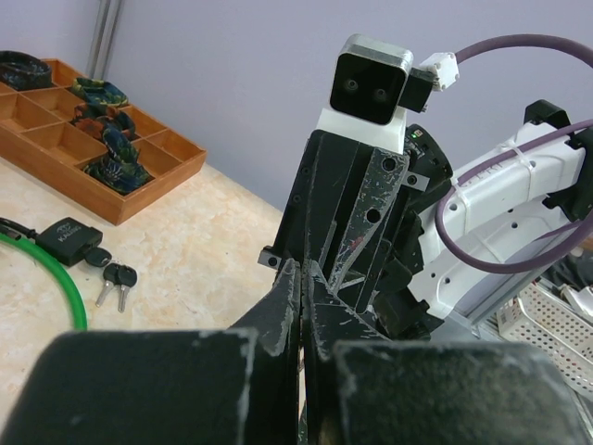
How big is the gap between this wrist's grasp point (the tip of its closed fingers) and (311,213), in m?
0.051

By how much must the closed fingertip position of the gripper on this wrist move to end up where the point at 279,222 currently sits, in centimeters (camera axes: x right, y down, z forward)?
(-4.6, -1.9, 59.9)

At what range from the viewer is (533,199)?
393mm

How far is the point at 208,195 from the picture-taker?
2.277ft

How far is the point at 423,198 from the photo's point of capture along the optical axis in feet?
1.023

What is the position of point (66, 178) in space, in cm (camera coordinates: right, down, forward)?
(-32.6, -6.2, 49.7)

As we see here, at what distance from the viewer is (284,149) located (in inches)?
30.84

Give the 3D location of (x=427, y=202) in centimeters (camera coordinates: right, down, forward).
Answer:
(11.4, -1.8, 32.5)

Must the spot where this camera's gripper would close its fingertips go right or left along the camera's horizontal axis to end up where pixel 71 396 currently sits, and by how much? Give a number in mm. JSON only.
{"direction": "left", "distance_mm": 22}

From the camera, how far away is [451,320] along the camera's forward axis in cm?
78.8

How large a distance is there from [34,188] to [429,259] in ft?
1.703

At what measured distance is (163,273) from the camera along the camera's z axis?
0.495 metres

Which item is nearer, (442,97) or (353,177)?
(353,177)

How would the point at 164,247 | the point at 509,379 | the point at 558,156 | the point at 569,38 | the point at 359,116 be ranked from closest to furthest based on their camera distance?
the point at 509,379 → the point at 359,116 → the point at 558,156 → the point at 164,247 → the point at 569,38

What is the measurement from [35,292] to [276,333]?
42.2 cm

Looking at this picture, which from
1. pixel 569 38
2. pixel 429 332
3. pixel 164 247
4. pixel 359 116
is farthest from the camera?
pixel 569 38

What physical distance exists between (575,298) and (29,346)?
139.1 cm

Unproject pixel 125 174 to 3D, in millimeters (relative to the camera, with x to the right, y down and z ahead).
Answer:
(-252, -69, 515)

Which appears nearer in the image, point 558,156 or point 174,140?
point 558,156

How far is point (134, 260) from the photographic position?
48.7 centimetres

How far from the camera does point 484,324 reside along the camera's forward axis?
2.793 feet

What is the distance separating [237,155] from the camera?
81.3 centimetres

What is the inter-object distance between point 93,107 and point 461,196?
57.6 cm

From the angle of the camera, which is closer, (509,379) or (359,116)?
(509,379)

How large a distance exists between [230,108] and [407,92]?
0.625 meters

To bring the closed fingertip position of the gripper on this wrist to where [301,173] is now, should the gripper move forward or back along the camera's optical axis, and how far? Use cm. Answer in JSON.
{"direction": "forward", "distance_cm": 7.7}

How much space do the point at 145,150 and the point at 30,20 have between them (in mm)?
304
